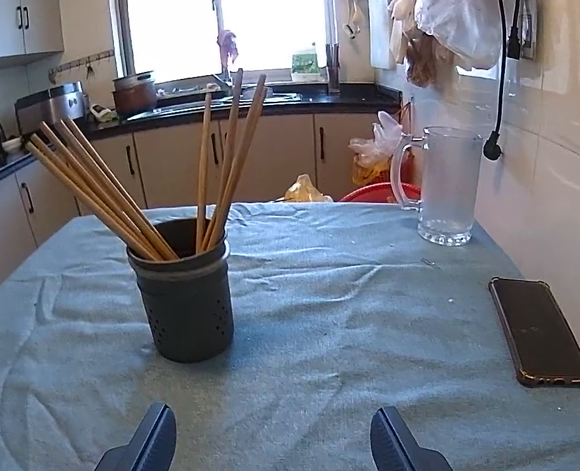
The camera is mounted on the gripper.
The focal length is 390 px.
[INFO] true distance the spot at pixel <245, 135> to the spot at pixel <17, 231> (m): 1.31
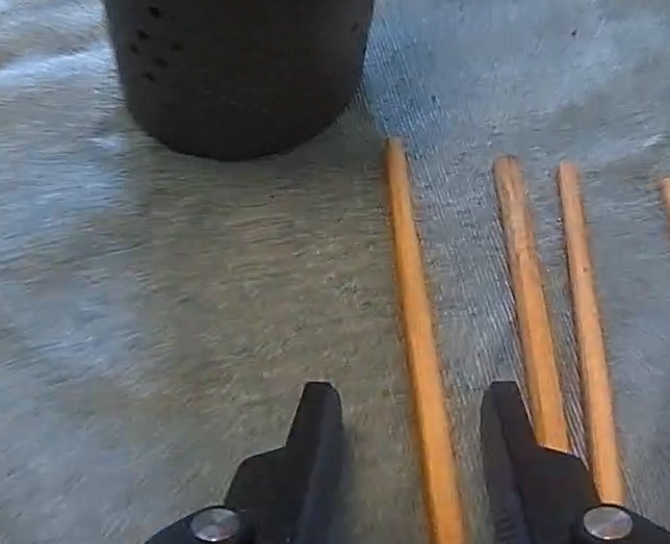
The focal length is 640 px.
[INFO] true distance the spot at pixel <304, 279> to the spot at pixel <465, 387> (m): 0.05
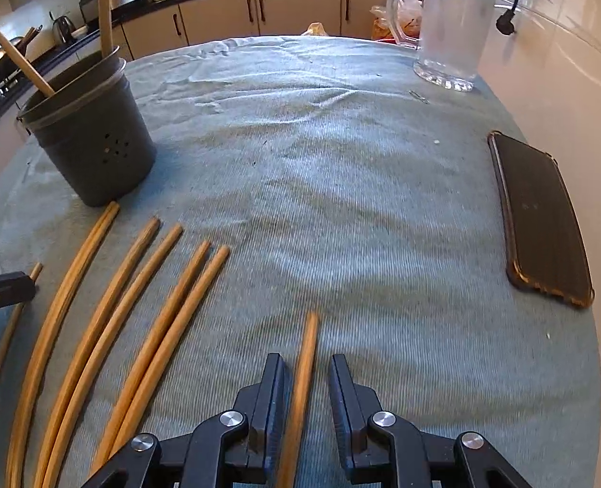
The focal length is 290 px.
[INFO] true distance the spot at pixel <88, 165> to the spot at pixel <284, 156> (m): 0.14
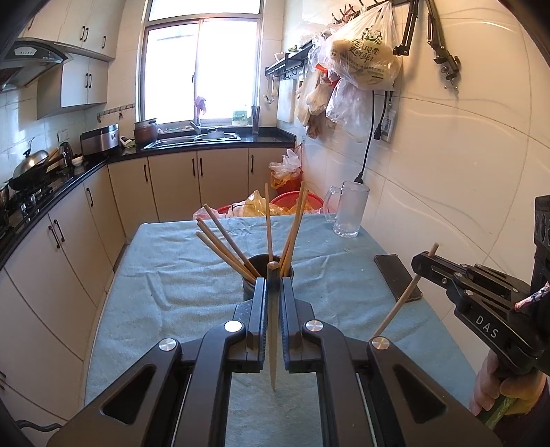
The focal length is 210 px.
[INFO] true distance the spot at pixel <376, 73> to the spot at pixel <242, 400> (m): 0.82
